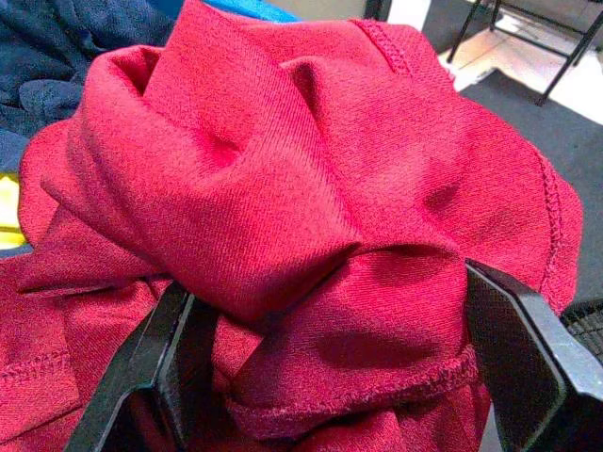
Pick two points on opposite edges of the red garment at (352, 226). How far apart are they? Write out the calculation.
Actual size ≈ 17.3 cm
Opposite edges: (23, 226), (580, 226)
Apparent size = 580 − 23 = 557 px
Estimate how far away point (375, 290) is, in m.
0.080
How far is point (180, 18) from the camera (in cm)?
7.5
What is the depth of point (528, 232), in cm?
10.5
